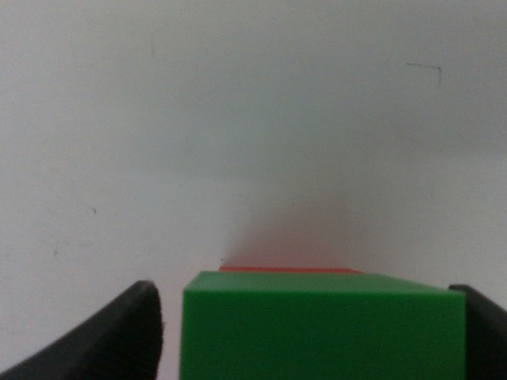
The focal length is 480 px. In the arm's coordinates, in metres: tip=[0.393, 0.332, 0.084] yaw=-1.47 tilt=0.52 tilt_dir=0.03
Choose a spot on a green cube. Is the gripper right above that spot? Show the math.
Green cube: pixel (322, 321)
Going straight down, the gripper lands at: (301, 316)
Error right in the picture ≈ 0.001 m
Error up in the picture ≈ 0.002 m
Picture right, in the arm's axes = (cos(yaw), sin(yaw)) = (cos(-1.47), sin(-1.47)) = (0.101, -0.995)
Picture up, in the arm's axes = (-sin(yaw), cos(yaw)) = (0.995, 0.101)
Move = error right × picture right + error up × picture up = 0.001 × (0.101, -0.995) + 0.002 × (0.995, 0.101) = (0.002, -0.001) m
Goal = tip + move = (0.393, 0.332) + (0.002, -0.001) = (0.395, 0.331) m
Length of the move = √(0.002² + (-0.001)²) = 0.002 m
Lined up (within 0.02 m)? 0.002 < 0.02, so yes
